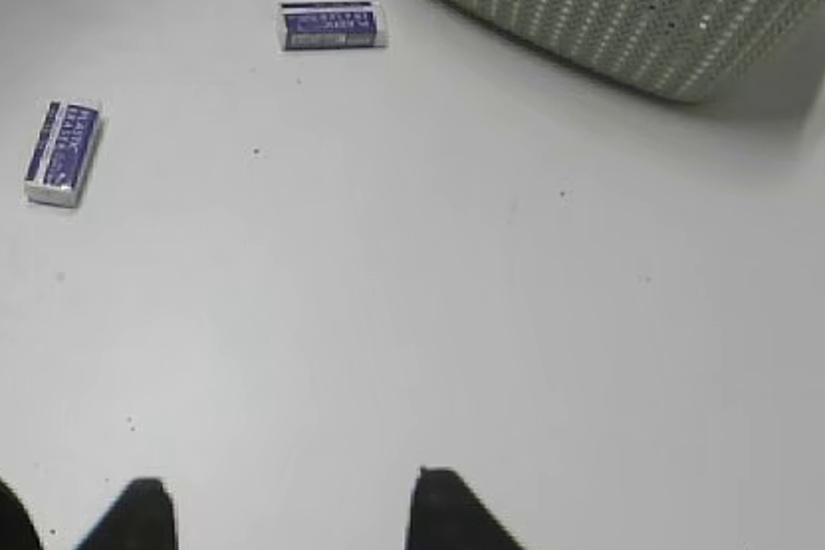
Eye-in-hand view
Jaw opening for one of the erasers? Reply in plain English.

The erasers: about 2.2 cm.

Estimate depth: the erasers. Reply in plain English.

Approximately 38.5 cm.

